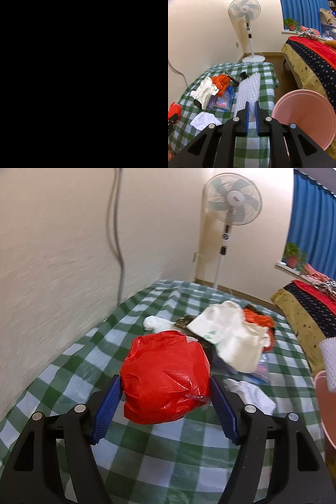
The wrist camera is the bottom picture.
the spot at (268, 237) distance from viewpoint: 1.026 meters
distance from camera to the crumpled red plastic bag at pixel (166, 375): 0.105 meters
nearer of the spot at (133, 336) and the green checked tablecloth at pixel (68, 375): The green checked tablecloth at pixel (68, 375)
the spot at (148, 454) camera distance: 0.132 meters
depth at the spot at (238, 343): 0.231 meters
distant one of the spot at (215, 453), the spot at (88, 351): The spot at (88, 351)
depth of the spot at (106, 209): 0.192 meters
